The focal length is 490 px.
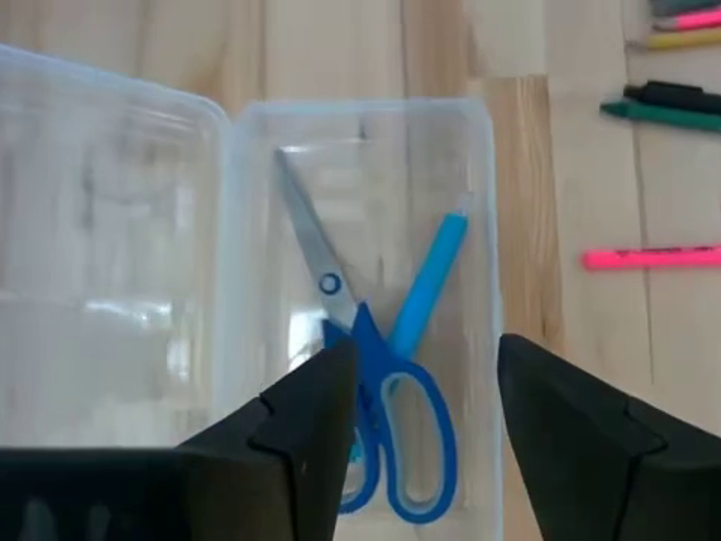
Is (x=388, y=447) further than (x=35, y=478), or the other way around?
(x=388, y=447)

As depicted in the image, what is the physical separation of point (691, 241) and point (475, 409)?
14.5cm

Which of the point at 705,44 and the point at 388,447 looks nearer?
the point at 388,447

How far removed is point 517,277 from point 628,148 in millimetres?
94

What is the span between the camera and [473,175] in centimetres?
26.1

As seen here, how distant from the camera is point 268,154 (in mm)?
272

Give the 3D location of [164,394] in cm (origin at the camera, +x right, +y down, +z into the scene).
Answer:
(-10.3, 6.6, 26.1)

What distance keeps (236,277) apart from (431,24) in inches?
7.02

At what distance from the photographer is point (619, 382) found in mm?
241

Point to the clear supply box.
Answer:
(353, 196)

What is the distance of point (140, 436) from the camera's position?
260 mm

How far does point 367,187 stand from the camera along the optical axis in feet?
0.870

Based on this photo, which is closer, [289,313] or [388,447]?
[388,447]

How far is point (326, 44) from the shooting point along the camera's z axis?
0.909ft

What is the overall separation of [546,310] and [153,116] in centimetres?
24.1

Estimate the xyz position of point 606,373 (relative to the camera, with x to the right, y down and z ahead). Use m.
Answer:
(0.126, 0.053, 0.242)

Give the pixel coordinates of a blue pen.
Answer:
(428, 278)

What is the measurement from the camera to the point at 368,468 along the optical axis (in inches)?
8.88

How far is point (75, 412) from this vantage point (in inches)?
10.41
